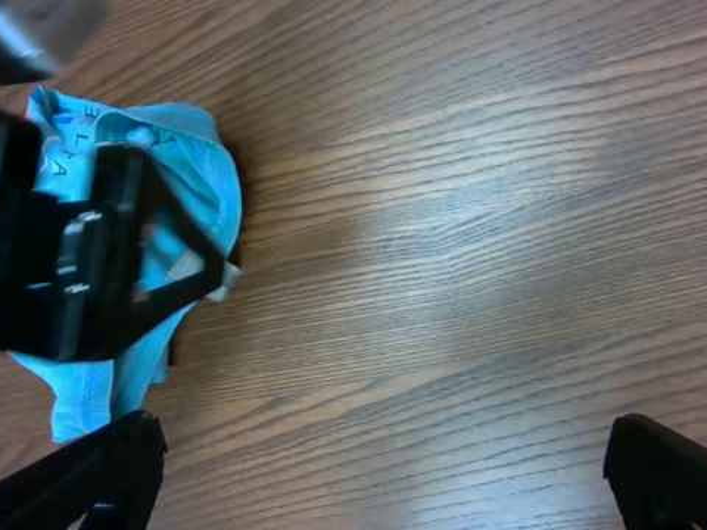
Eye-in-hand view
the cloth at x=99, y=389 horizontal side vs hand: left
forward reach from the jaw tips to the cloth: 14.9 centimeters
